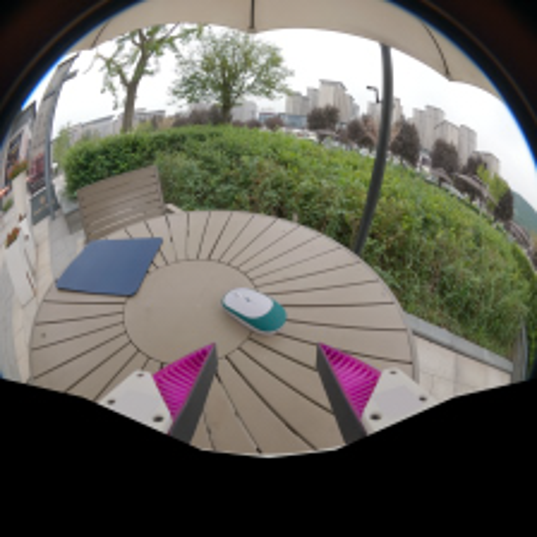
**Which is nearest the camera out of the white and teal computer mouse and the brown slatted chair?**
the white and teal computer mouse

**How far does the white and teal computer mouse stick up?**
about 33 mm

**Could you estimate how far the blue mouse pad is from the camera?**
about 354 mm

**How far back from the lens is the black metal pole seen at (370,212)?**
about 808 mm

